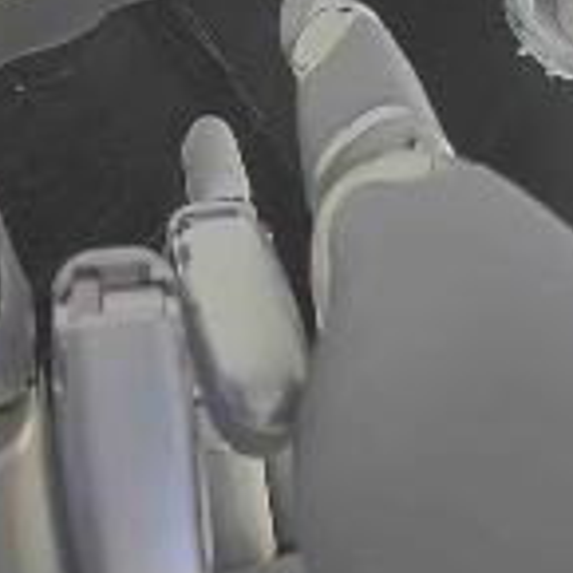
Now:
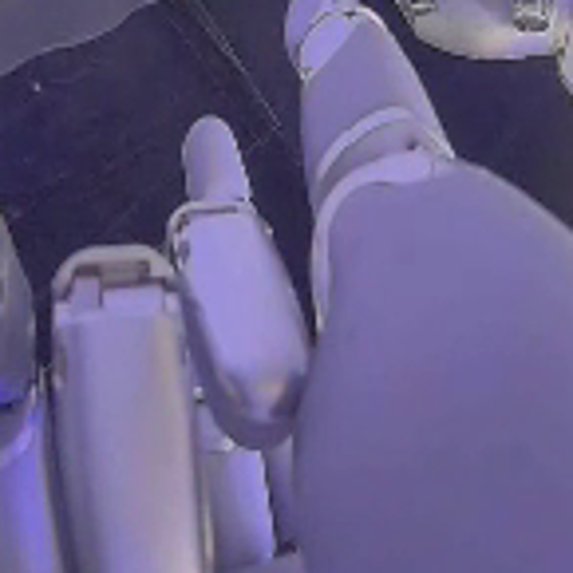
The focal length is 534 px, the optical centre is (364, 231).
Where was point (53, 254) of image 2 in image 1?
[48, 256]
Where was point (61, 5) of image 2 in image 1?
[35, 10]
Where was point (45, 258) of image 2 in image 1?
[39, 259]
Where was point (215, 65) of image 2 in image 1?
[199, 62]
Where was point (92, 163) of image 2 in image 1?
[76, 163]
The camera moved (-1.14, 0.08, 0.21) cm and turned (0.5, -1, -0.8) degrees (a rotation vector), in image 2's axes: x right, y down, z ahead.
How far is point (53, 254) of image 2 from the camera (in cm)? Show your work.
Match in image 1: (48, 256)
Lens distortion: too large to triangulate
Depth by eye ≈ 68.9 cm
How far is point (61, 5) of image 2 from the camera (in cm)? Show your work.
Match in image 1: (35, 10)
Lens distortion: too large to triangulate
Depth by eye ≈ 28.4 cm
